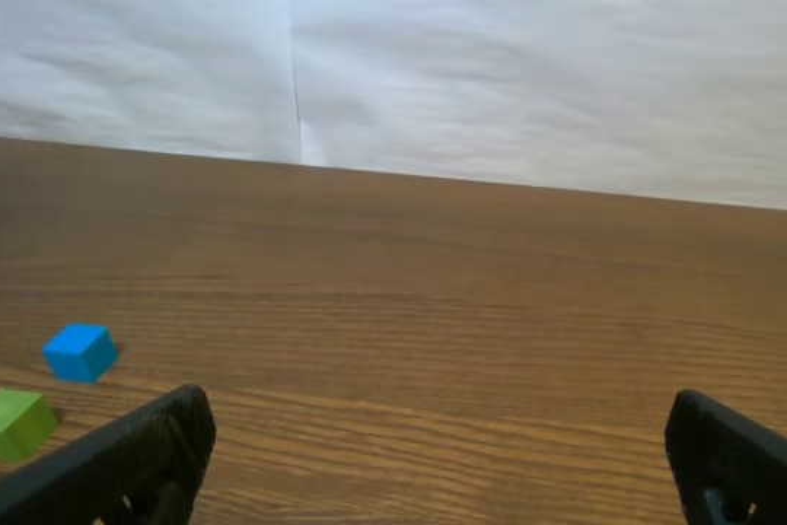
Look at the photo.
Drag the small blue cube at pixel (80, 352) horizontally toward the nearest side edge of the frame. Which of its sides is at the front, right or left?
Left
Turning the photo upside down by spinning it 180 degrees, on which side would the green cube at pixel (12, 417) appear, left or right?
Right
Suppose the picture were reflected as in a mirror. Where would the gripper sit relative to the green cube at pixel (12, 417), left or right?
Left
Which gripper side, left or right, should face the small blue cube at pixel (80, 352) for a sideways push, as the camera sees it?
Left
